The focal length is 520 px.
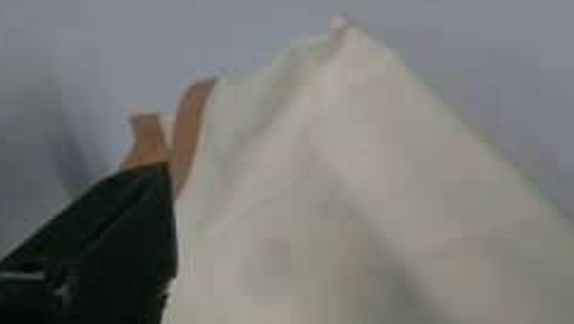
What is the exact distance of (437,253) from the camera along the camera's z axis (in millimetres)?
177

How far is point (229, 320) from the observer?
0.184 meters

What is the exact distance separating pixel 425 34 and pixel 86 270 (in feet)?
0.658

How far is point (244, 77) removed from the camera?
9.74 inches

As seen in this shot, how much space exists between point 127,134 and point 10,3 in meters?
0.153

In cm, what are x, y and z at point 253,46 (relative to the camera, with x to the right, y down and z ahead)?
(-1.6, -5.7, 25.8)

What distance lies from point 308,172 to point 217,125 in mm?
51

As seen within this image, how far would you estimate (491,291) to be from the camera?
0.541 feet

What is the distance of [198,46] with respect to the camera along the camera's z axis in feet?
0.878

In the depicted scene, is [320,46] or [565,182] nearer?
[565,182]

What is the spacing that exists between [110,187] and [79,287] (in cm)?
2.3

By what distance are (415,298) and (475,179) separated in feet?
0.167

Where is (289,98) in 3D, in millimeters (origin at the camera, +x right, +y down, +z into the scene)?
(2, -28, 233)

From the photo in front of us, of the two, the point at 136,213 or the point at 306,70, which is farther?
the point at 306,70

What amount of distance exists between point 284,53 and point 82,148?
104 mm

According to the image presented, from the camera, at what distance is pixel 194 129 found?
226mm

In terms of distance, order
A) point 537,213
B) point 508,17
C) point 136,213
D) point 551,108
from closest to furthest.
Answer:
1. point 136,213
2. point 537,213
3. point 551,108
4. point 508,17

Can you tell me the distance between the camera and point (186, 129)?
22.6cm

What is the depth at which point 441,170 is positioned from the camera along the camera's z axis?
19.3cm

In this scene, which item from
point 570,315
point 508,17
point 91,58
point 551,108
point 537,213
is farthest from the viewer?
point 91,58

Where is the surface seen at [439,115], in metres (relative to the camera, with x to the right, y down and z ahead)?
(0.063, -0.019, 0.207)

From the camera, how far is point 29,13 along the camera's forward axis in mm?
321

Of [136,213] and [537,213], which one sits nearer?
[136,213]
